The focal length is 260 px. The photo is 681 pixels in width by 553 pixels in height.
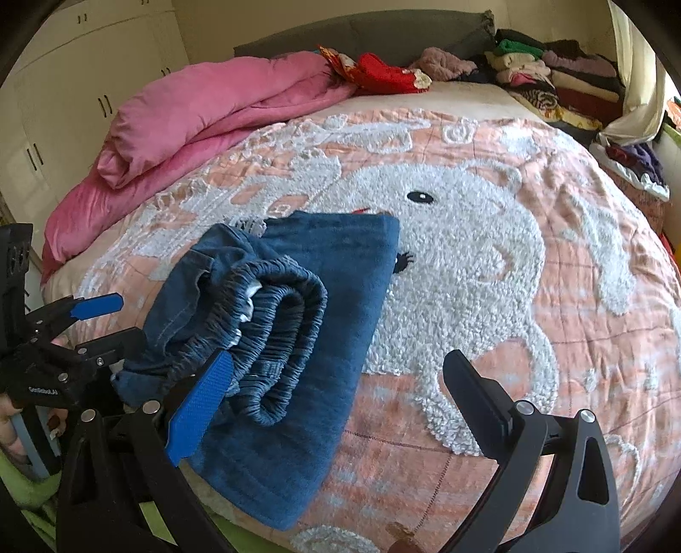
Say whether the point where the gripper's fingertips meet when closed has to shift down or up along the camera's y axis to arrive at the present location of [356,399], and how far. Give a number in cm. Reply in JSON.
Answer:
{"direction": "down", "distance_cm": 3.6}

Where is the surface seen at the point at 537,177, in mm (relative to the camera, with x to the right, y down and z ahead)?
(279, -143, 265)

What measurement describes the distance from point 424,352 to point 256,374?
0.333ft

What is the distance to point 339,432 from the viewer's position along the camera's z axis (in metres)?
0.129

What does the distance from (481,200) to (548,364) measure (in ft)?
0.633

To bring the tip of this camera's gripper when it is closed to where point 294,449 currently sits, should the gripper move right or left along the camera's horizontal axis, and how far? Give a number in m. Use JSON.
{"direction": "left", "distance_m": 0.026}

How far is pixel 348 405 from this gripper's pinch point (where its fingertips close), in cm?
3.8

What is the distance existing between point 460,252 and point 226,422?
0.215 metres

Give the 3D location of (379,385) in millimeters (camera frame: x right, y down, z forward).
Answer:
(25, 64, 148)

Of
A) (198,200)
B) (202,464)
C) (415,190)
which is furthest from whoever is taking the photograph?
(198,200)

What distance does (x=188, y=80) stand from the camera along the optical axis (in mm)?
410

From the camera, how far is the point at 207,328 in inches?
5.32

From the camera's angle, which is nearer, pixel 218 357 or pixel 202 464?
pixel 218 357

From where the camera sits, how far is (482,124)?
1.415ft

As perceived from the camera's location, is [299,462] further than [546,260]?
No

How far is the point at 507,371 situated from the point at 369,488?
0.358 feet

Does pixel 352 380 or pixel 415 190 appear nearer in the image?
pixel 352 380

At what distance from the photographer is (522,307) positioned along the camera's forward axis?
0.512 ft

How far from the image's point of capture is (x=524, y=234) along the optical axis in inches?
7.72

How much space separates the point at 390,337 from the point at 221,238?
157mm

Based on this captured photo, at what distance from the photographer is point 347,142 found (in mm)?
399

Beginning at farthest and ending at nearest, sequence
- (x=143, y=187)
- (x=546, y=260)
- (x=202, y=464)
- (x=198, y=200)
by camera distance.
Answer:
(x=143, y=187) → (x=198, y=200) → (x=546, y=260) → (x=202, y=464)

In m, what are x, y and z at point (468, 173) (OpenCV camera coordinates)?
(0.173, -0.140, 0.294)

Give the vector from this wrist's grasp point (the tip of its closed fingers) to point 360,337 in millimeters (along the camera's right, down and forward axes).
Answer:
(13, -1, 28)

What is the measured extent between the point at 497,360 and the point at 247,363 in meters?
0.150

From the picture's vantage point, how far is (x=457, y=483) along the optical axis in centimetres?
10.0

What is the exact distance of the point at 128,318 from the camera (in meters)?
0.236
